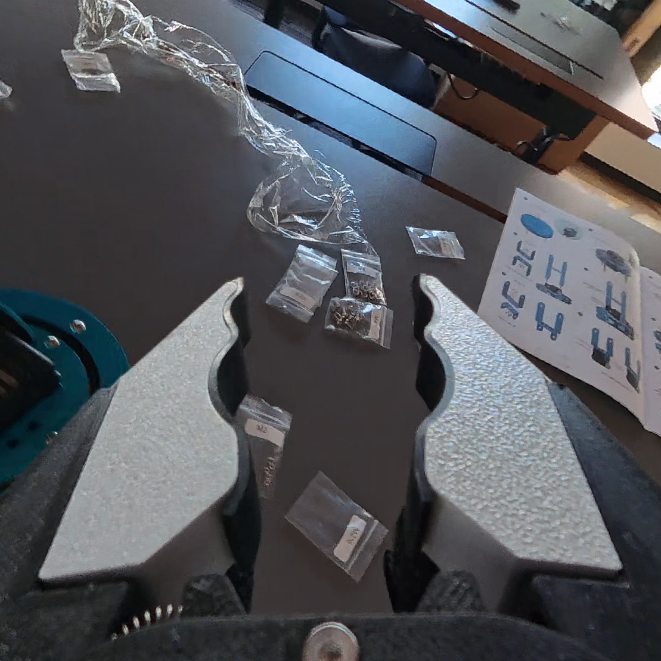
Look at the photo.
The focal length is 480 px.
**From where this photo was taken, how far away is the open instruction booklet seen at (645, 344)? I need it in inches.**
Estimated at 22.1 inches.

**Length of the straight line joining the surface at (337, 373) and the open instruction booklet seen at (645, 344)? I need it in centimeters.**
40.7 centimeters

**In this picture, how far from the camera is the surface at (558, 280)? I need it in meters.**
It's 0.561 meters away.

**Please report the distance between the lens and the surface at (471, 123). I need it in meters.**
Around 2.989 meters.

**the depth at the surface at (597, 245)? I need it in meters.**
Around 0.623 meters.

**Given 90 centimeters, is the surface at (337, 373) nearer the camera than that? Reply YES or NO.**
YES

